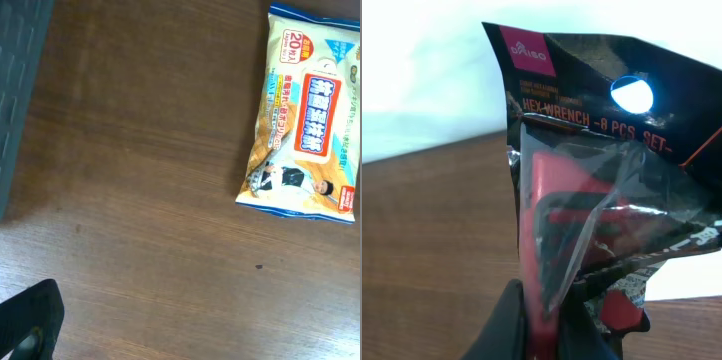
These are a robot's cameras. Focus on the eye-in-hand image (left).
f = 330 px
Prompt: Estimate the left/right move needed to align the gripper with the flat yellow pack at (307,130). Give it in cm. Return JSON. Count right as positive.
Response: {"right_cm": 9.0}

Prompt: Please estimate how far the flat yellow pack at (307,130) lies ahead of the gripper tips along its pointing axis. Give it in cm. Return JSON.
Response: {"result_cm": 26.7}

